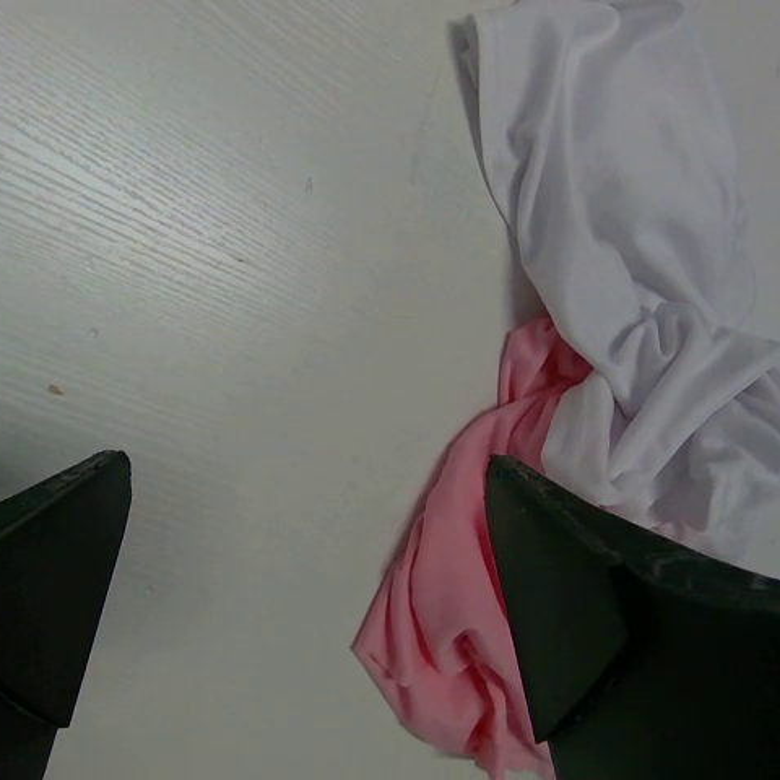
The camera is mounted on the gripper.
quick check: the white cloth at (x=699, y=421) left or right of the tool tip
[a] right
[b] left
a
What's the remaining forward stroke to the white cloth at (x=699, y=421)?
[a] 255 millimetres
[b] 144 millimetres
b
